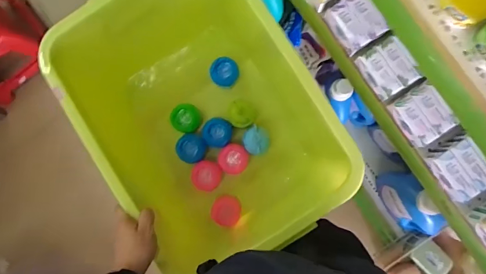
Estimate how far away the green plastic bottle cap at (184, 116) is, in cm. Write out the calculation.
Edges: (169, 118), (202, 118)
Actual size ≈ 7.5 cm
Apparent size = 202 − 169 = 33 px
Focal length ≈ 360 px
Distance from the camera = focal length × actual size ÷ apparent size = 360 × 7.5 ÷ 33 = 81.8 cm
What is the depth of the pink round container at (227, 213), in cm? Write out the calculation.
Edges: (226, 195), (226, 227)
Actual size ≈ 7.2 cm
Apparent size = 227 − 195 = 32 px
Distance from the camera = focal length × actual size ÷ apparent size = 360 × 7.2 ÷ 32 = 81.0 cm
